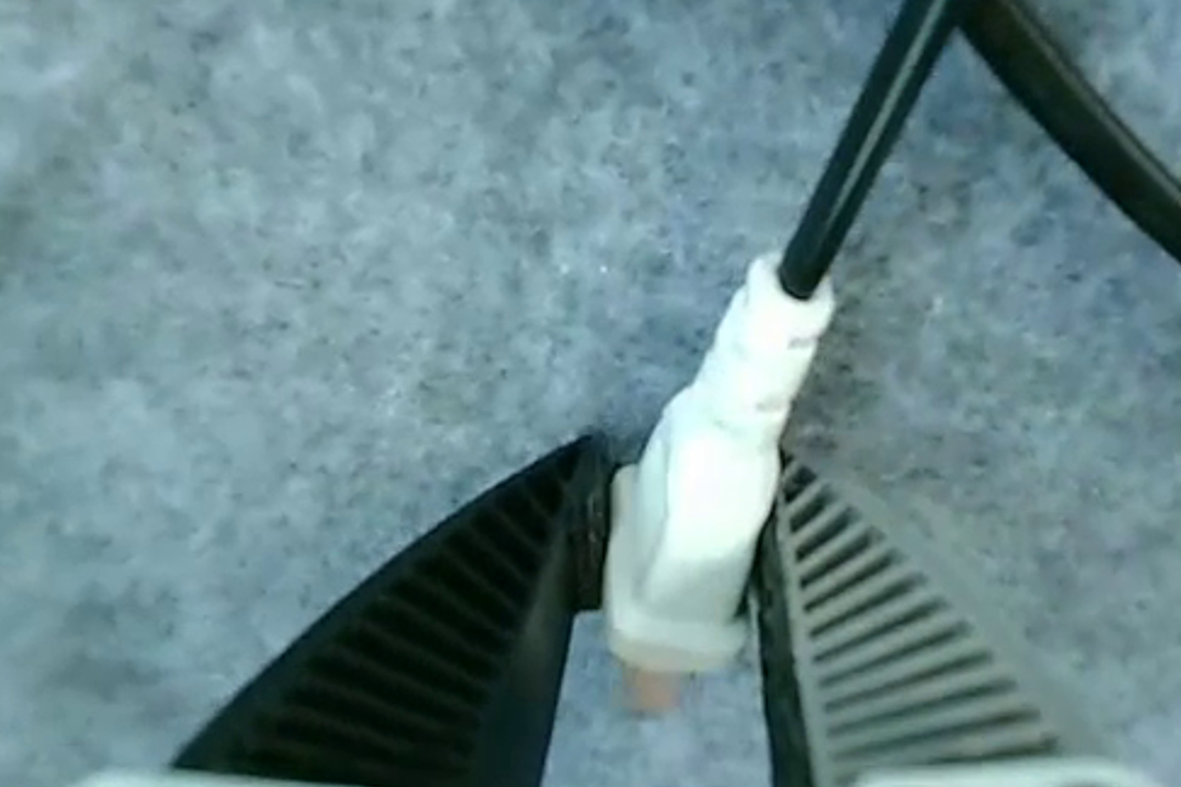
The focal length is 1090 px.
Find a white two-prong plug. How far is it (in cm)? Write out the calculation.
Position in the image: (696, 501)
Endpoints: (639, 463), (773, 499)
Size in pixels = √((773 - 639)² + (499 - 463)²) = 139 px
Real size ≈ 1.4 cm
Distance = focal length · real size / size in pixels = 1090 · 1.4 / 139 = 11.0 cm
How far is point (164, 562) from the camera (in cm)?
12.4
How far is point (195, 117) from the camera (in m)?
0.101
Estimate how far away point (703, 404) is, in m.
0.104
